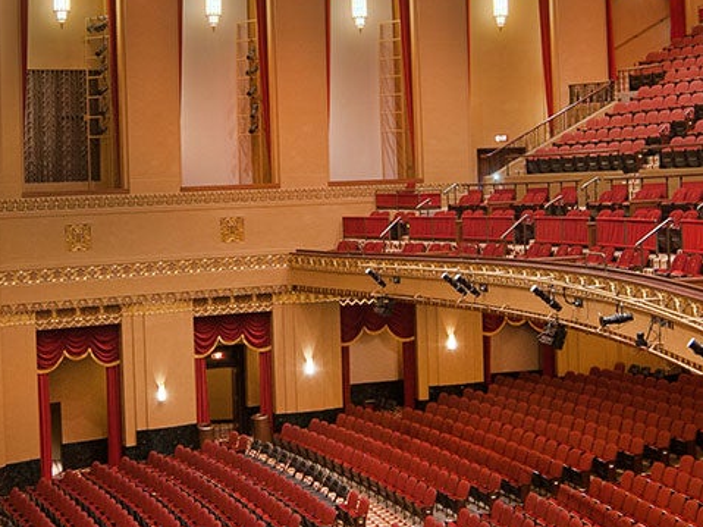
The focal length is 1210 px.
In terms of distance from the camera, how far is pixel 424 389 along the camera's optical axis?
48.2 ft

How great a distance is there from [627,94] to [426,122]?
260 cm

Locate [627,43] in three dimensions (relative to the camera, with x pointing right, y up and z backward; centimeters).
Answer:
(358, 286, -1577)

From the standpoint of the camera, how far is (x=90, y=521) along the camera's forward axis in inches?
400

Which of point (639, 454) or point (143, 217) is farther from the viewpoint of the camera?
point (143, 217)

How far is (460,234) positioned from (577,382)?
2142 millimetres

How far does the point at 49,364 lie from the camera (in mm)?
12588

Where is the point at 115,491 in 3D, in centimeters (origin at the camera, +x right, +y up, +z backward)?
(-220, -211, -1124)

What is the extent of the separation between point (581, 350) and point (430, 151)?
3.17 meters

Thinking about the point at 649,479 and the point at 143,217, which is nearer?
the point at 649,479

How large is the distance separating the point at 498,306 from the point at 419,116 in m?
4.43

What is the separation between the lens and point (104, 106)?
537 inches

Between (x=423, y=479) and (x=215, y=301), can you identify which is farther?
(x=215, y=301)

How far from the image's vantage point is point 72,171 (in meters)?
13.5

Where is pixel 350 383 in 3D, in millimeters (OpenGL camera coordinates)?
(-26, -1429, -14459)

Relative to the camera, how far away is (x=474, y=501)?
1054 cm

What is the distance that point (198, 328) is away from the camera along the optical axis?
44.6 feet

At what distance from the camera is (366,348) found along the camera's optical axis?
1457cm

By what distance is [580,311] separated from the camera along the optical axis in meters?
9.43

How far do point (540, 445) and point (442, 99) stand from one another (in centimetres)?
522

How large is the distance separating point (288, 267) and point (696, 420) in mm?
5010
